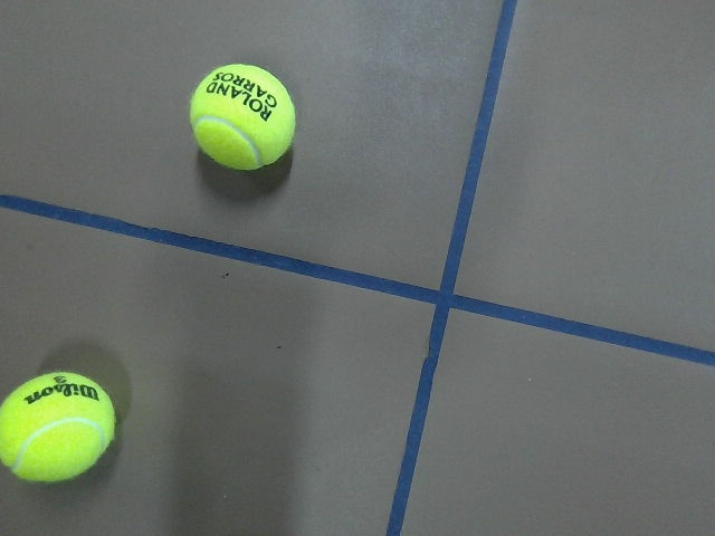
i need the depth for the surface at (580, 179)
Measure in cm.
About 38.1 cm from the camera.
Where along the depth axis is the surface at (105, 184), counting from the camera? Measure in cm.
The depth is 37.7 cm.
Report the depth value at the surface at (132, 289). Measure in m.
About 0.374 m from the camera.
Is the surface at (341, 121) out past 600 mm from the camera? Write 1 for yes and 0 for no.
0
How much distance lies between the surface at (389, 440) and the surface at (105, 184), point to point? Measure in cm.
roughly 27.7 cm
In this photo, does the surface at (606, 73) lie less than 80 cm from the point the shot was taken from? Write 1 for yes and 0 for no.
1
